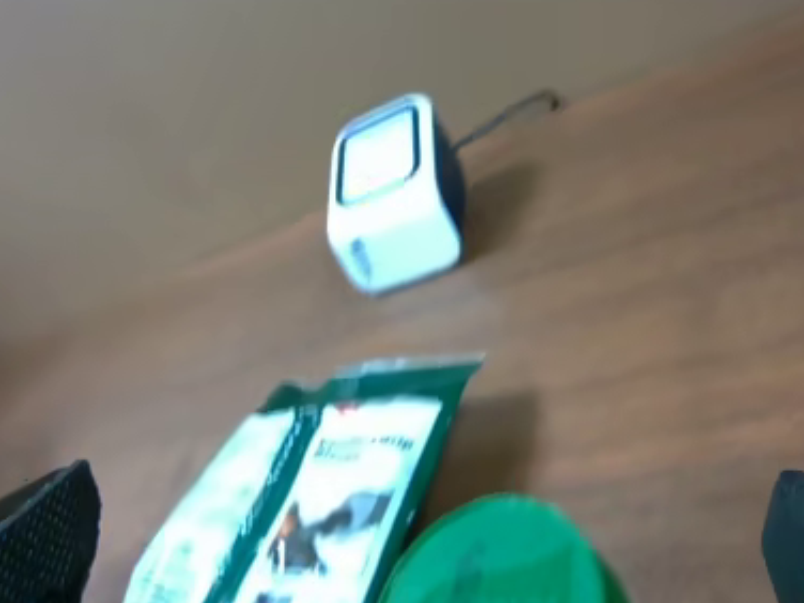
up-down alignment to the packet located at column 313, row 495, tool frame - down by 14.8 cm
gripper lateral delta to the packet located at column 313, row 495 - left by 5.2 cm
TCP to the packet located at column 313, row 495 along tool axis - 15.4 cm
